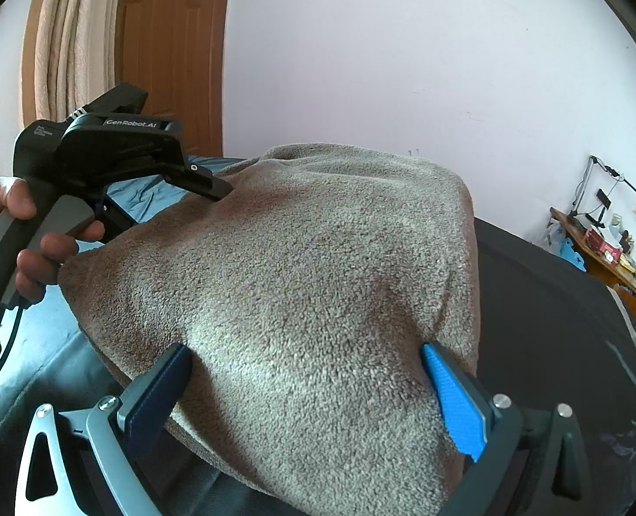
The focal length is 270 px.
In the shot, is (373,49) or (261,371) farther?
(373,49)

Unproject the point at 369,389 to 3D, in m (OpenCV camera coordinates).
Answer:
(0.021, 0.052, 0.096)

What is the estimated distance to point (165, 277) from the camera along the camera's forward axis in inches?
5.14

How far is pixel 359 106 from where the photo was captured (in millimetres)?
1256

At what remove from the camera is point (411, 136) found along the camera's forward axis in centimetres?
124.1

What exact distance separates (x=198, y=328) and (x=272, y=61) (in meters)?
1.659

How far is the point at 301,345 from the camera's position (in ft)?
0.351

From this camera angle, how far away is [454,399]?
3.19 inches

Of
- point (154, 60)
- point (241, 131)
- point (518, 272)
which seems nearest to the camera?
point (518, 272)

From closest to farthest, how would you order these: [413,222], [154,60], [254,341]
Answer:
[254,341] → [413,222] → [154,60]

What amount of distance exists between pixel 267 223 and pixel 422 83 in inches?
53.51

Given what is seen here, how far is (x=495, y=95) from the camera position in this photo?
3.042 feet

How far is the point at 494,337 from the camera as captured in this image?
0.692 feet

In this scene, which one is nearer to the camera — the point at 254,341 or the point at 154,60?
the point at 254,341

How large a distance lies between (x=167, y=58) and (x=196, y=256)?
1600 mm

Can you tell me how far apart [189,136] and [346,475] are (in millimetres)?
1834

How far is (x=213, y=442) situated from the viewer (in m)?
0.093

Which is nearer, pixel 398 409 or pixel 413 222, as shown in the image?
pixel 398 409

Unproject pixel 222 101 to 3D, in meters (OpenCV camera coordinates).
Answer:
(-0.630, -1.068, 1.514)

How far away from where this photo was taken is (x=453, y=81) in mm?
985

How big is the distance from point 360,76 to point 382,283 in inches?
56.00

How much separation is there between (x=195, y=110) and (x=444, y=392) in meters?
1.844

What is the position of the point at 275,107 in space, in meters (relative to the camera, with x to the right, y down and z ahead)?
(-0.243, -0.905, 1.419)
